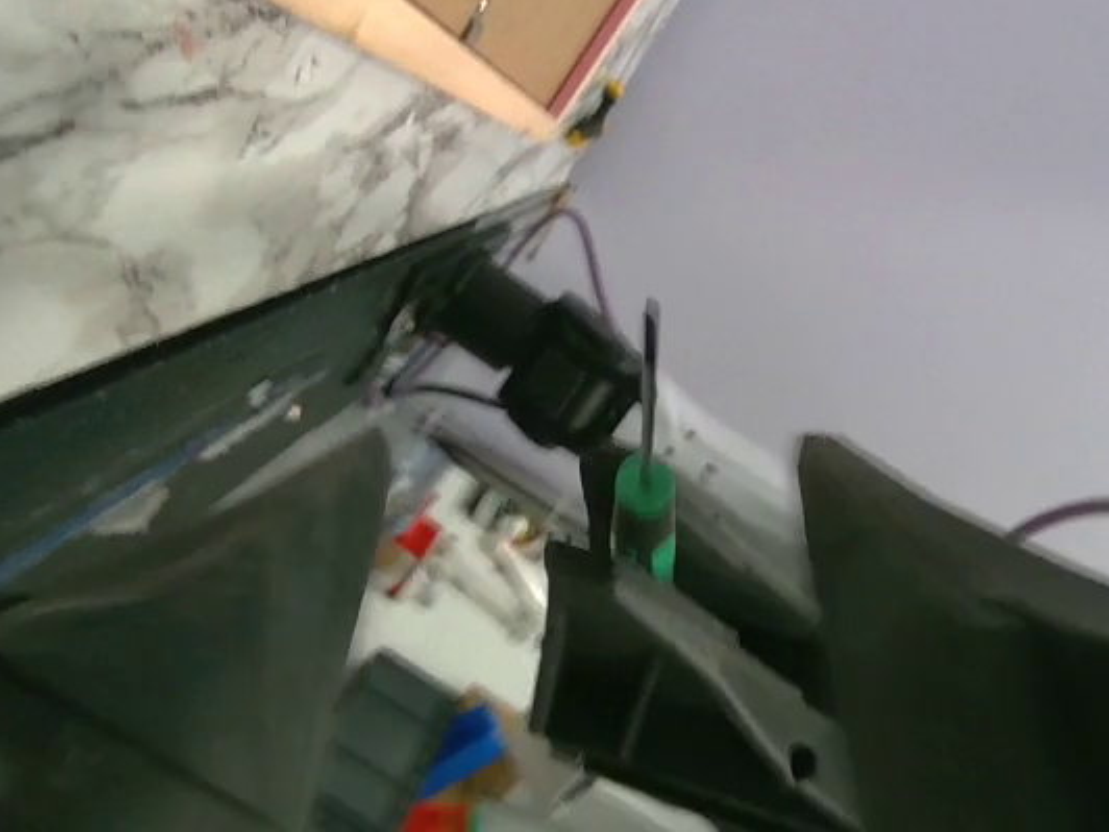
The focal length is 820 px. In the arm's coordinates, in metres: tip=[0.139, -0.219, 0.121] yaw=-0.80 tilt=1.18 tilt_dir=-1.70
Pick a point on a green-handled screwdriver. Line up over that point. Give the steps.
Green-handled screwdriver: at (647, 482)
Spot straight below the gripper: (69, 103)
Error right in the image ≈ -0.003 m
Error up in the image ≈ -0.006 m
Image right, in the arm's axes = (cos(yaw), sin(yaw)) = (cos(-0.80), sin(-0.80)) = (0.697, -0.717)
Image up, in the arm's axes = (-sin(yaw), cos(yaw)) = (0.717, 0.697)
Move = error right · image right + error up · image up = -0.003 · (0.697, -0.717) + (-0.006) · (0.717, 0.697) = (-0.006, -0.002) m
Target = tip + move = (0.139, -0.219) + (-0.006, -0.002) = (0.133, -0.221) m
Distance to move = √((-0.006)² + (-0.002)²) = 0.006 m
Already lined up (within 0.02 m)? 0.006 < 0.02, so yes
